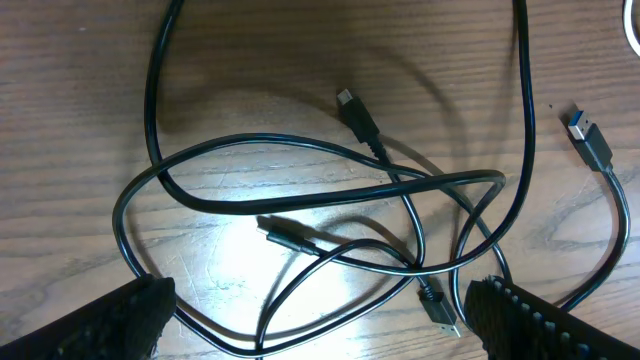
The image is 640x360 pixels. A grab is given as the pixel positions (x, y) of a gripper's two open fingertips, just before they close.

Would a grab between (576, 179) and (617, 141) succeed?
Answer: Yes

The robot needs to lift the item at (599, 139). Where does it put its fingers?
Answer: [[573, 178], [617, 136]]

